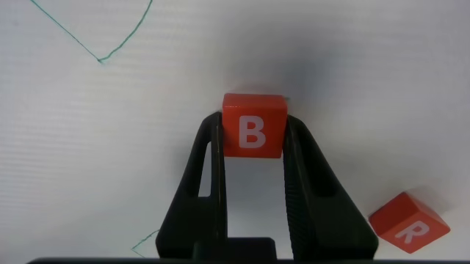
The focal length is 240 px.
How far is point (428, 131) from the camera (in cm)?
12.6
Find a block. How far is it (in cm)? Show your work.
Position in the image: (407, 224)
Opposite edges: (390, 200), (424, 245)
Size in pixels = √((424 − 390)² + (245 − 200)²) = 56 px
Actual size ≈ 3.3 cm
Distance = focal length × actual size / size in pixels = 240 × 3.3 / 56 = 14.1 cm
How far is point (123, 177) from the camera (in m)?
0.152
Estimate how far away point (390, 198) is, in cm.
15.0
